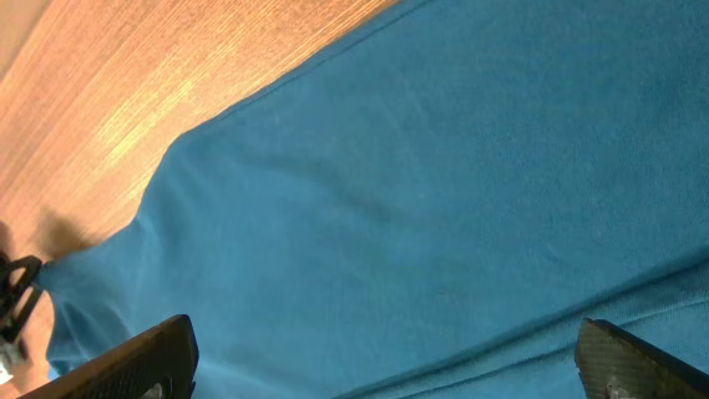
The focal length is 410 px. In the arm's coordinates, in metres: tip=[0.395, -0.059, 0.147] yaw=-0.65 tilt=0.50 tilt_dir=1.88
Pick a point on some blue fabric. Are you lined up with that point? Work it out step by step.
Blue fabric: at (511, 171)
Going straight down, the gripper lands at: (505, 212)
Offset right in the picture ≈ 0.002 m
Offset up in the picture ≈ 0.024 m
Picture right, in the arm's axes = (cos(yaw), sin(yaw)) = (cos(-0.65), sin(-0.65)) = (0.796, -0.605)
Picture up, in the arm's axes = (-sin(yaw), cos(yaw)) = (0.605, 0.796)
Move = offset right × picture right + offset up × picture up = 0.002 × (0.796, -0.605) + 0.024 × (0.605, 0.796) = (0.016, 0.018) m
Goal = tip + move = (0.395, -0.059) + (0.016, 0.018) = (0.411, -0.041) m
Length of the move = √(0.016² + 0.018²) = 0.024 m
Lined up (within 0.02 m)? 0.024 ≥ 0.02, so no
